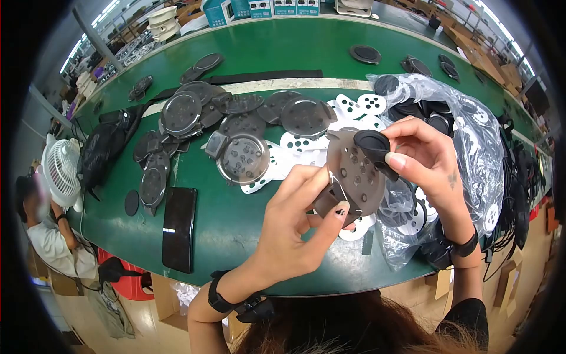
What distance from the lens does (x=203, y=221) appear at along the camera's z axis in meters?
0.28

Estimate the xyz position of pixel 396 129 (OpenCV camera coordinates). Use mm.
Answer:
(103, -48, 150)

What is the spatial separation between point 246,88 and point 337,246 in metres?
0.37

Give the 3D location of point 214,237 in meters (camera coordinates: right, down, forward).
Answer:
(-0.130, 0.099, 0.274)

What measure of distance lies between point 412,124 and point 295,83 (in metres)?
0.29

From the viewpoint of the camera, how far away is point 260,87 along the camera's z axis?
36.4 cm

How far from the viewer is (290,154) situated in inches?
11.92

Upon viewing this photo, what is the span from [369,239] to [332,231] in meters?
0.16

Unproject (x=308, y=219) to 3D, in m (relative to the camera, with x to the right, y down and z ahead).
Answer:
(0.018, 0.041, 0.184)

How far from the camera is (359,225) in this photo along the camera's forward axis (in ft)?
0.88

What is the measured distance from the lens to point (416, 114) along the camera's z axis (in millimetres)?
309

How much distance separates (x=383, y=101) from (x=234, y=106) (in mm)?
301

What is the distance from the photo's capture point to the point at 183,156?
0.32 m

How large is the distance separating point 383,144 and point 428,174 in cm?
5.6

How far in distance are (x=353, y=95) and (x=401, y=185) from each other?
0.24 meters

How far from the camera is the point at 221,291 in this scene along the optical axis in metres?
0.18

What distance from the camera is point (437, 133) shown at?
0.13m

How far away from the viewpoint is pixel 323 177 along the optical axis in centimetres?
15.0
